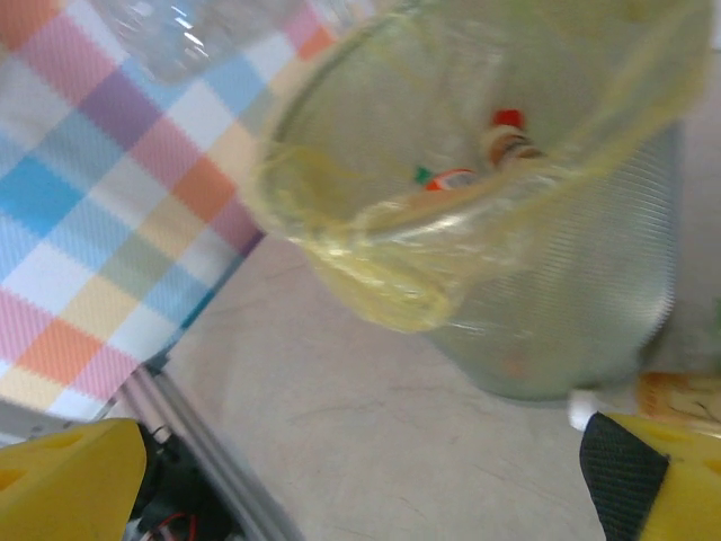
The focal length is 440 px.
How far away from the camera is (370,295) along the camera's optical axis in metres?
0.251

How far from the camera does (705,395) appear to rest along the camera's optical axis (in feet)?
0.917

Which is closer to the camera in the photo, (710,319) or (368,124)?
(710,319)

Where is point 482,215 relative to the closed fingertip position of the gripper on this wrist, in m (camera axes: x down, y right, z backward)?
(-0.058, 0.051, -0.089)

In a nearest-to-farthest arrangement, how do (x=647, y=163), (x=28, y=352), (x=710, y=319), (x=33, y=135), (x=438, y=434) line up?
(x=647, y=163), (x=710, y=319), (x=438, y=434), (x=33, y=135), (x=28, y=352)

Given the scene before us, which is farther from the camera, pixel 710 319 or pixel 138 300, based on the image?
pixel 138 300

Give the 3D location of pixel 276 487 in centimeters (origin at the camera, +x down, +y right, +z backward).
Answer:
(23.7, -8.7, -48.5)

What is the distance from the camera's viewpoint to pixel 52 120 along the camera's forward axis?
60.7 cm

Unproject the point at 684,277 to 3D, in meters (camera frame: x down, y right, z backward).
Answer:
(0.005, 0.292, -0.389)

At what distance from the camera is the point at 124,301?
2.416ft

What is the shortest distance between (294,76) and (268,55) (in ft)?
0.205

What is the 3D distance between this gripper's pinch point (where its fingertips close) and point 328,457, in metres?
0.415

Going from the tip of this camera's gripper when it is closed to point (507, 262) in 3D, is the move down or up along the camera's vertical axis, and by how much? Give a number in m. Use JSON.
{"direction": "up", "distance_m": 0.040}

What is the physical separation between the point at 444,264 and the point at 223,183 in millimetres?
668

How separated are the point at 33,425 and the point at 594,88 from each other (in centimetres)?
55.4

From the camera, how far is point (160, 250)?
754 mm

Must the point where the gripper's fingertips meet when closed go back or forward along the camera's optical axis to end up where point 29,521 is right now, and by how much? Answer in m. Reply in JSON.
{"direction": "back", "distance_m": 0.030}

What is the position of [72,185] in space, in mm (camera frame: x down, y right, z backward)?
(-127, -415, -644)

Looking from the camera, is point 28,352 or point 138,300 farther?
point 138,300

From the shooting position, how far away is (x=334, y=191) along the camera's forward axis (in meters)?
0.350

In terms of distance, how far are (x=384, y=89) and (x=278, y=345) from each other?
37.6 centimetres

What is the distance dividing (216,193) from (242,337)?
280mm

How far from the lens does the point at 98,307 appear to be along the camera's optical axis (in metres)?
0.711

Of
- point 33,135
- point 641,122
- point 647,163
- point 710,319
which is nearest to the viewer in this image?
point 641,122

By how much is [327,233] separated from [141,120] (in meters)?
0.601

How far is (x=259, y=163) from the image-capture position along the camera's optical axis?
0.306m

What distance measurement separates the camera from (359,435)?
46.8 centimetres
